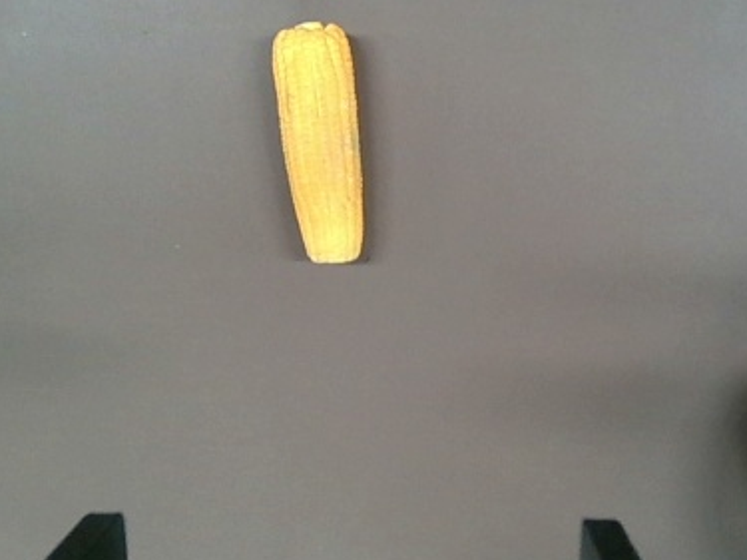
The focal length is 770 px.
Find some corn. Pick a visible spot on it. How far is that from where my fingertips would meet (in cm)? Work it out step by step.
Where the fingertips would meet: at (360, 537), depth: about 16.4 cm
Corn: at (311, 52), depth: about 47.4 cm
Ahead = object depth - fingertip depth = 47.4 - 16.4 = 31.0 cm
Right of the fingertips: about -5.0 cm
Down from the fingertips: about -18.5 cm
Total distance = sqrt(ahead^2 + right^2 + down^2) = sqrt(31.0^2 + (-5.0)^2 + (-18.5)^2) = 36.4 cm
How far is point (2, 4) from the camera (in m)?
0.512
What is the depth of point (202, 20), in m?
0.514
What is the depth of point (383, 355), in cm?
56.4
